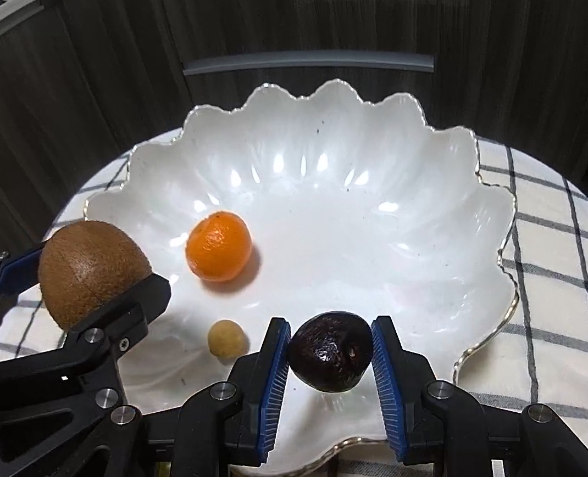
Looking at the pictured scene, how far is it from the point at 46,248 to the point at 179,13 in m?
0.735

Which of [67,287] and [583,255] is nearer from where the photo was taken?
[67,287]

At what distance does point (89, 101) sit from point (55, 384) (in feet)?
3.582

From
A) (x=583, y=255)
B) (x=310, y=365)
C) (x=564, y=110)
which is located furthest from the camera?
(x=564, y=110)

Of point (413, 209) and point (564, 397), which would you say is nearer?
point (564, 397)

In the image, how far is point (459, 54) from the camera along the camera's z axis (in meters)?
0.537

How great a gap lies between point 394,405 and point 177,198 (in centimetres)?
25.1

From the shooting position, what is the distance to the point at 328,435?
13.2 centimetres

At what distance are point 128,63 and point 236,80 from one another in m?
0.336

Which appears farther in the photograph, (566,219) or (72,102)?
(72,102)

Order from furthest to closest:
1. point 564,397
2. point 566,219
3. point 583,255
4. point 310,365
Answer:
point 566,219, point 583,255, point 564,397, point 310,365

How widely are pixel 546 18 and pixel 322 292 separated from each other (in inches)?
25.75

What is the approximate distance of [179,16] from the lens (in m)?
0.629

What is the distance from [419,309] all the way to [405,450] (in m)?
0.144

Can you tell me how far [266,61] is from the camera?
0.678 metres

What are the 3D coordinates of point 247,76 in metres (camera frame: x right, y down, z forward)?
(-0.116, -0.376, 0.720)

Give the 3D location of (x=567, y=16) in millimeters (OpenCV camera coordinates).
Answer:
(497, -424, 369)

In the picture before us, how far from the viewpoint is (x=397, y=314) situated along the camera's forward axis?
19.8 centimetres

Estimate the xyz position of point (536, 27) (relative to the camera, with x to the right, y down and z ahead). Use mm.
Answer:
(443, -404, 421)

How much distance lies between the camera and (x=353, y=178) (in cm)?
27.4

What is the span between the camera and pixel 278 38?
63.2 centimetres

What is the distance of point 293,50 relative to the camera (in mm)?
648

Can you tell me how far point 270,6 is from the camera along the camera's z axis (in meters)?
0.576
